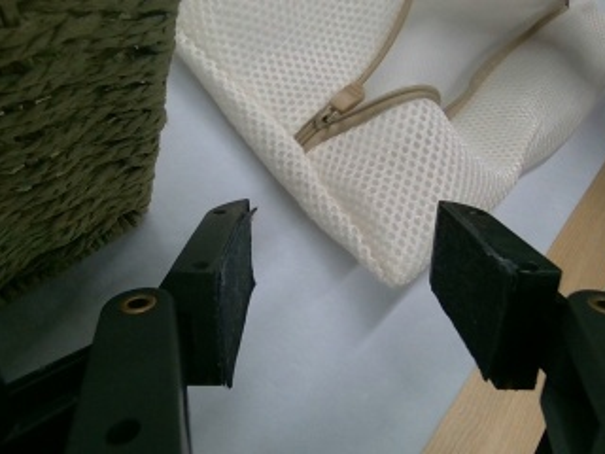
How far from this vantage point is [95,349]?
2.43 inches

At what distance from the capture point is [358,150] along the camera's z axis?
19.7 cm

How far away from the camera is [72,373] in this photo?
0.068 meters

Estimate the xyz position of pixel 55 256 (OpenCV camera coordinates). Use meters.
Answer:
(-0.079, 0.009, 0.130)

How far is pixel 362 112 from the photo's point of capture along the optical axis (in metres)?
0.200

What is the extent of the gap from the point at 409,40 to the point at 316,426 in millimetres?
216

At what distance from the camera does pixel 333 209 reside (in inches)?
6.97

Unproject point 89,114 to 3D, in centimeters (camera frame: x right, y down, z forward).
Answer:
(-4.8, -2.5, 9.2)

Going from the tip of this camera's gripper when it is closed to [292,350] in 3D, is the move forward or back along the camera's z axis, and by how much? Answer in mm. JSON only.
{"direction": "forward", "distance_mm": 49}

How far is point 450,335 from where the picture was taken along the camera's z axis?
190 mm

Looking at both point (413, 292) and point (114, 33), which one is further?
point (413, 292)

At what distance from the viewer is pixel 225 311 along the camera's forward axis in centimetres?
8.1

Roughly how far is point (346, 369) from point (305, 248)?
5.3 centimetres

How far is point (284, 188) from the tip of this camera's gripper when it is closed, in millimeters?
79

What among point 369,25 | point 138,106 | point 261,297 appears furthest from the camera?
point 369,25

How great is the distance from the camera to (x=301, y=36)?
8.19 inches

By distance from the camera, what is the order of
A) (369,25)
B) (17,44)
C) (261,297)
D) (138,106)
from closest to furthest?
(17,44)
(138,106)
(261,297)
(369,25)

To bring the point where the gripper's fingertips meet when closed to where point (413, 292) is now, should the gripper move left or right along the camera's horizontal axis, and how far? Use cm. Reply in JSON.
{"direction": "right", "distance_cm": 4.2}

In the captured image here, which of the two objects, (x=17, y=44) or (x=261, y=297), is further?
(x=261, y=297)

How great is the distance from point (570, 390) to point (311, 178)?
128 millimetres

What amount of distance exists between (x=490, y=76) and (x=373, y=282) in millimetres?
169

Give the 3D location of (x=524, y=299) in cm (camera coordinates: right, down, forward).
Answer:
(4.0, 1.3, 7.3)

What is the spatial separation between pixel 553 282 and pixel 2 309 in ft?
0.501

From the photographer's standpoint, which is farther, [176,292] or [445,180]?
[445,180]

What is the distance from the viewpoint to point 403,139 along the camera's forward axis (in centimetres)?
19.6

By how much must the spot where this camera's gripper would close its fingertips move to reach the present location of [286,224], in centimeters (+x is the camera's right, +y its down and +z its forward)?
(-1.7, -0.3, 7.0)

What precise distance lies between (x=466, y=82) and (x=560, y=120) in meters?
0.072
